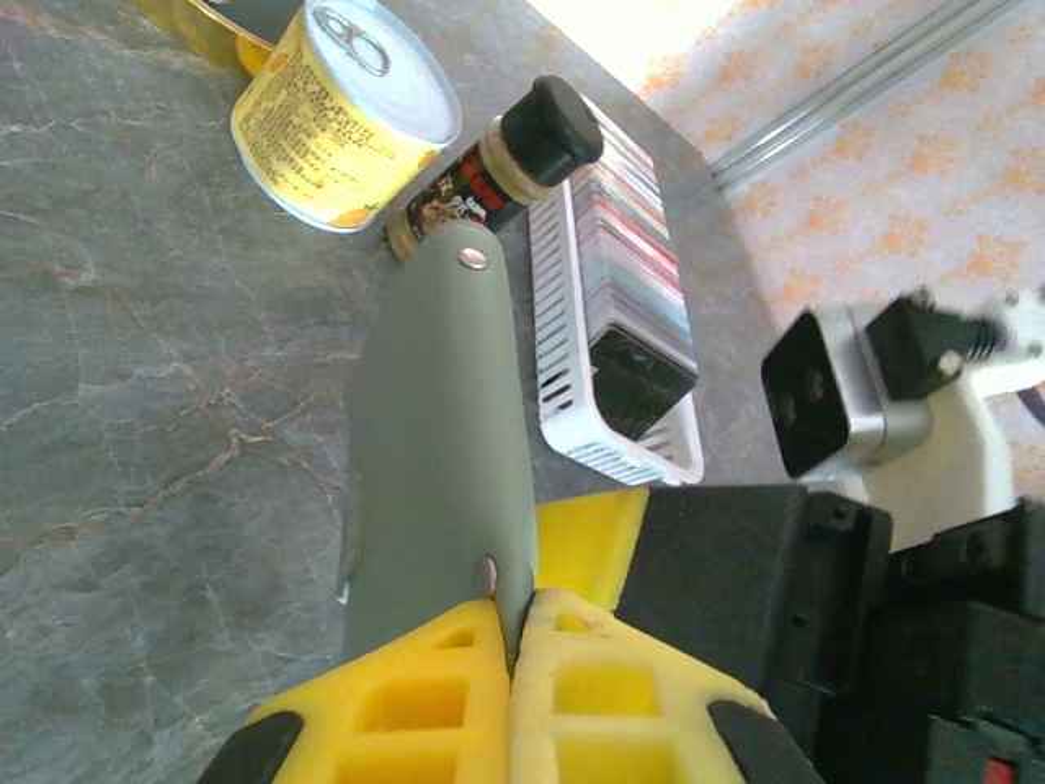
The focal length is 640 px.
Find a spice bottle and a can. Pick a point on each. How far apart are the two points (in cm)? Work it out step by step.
Spice bottle: pixel (546, 138), depth ~ 25.5 cm
Can: pixel (350, 106), depth ~ 23.4 cm
Gap across the image ~ 7.3 cm
Depth gap = 25.5 - 23.4 = 2.1 cm
Distance = sqrt(gap across the image**2 + depth gap**2) = sqrt(7.3**2 + 2.1**2) = 7.6 cm
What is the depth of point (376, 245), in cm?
30.2
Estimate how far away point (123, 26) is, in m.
0.246
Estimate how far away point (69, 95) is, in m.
0.218
